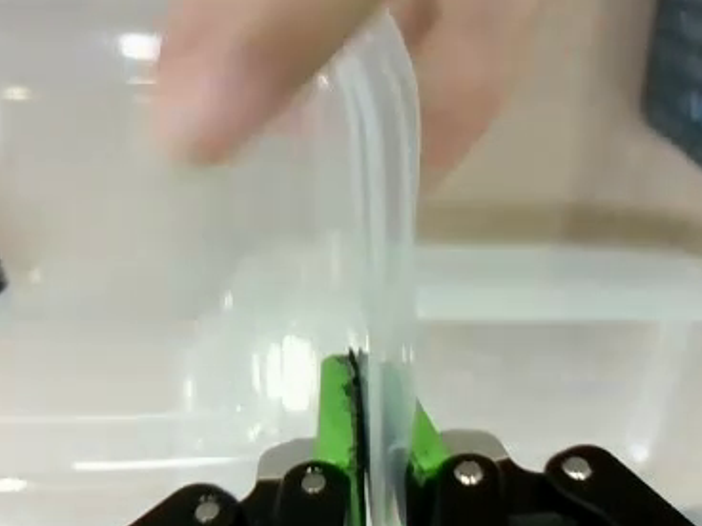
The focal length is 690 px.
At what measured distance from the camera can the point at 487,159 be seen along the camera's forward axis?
0.347 m

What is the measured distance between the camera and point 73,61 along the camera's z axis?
275mm

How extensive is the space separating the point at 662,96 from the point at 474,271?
0.132m

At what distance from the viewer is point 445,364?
39.9 cm

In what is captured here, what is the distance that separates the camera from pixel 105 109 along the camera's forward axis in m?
0.284

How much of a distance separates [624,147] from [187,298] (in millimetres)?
240

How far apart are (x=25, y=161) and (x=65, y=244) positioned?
0.045 m

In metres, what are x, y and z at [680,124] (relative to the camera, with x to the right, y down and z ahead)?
(0.157, -0.065, 0.301)

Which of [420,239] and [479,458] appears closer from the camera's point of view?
[479,458]

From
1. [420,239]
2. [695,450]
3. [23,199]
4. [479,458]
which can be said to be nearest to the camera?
[479,458]

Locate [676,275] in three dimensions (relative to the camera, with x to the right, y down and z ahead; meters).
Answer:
(0.173, 0.007, 0.341)

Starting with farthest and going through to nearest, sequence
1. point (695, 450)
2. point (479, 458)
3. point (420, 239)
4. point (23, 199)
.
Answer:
point (695, 450), point (420, 239), point (23, 199), point (479, 458)

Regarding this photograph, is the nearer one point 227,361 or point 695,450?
point 227,361

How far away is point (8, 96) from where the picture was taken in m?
0.278

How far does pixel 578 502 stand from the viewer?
0.100 metres

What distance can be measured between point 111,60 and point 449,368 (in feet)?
0.824

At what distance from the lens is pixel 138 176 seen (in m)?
0.298

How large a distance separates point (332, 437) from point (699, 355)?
0.369 metres

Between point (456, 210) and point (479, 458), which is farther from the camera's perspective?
point (456, 210)

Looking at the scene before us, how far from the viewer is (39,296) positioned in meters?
0.323

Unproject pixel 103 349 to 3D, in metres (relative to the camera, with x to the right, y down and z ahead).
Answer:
(-0.127, 0.045, 0.341)

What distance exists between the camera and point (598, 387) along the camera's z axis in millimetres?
414

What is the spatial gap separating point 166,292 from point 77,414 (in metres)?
0.099
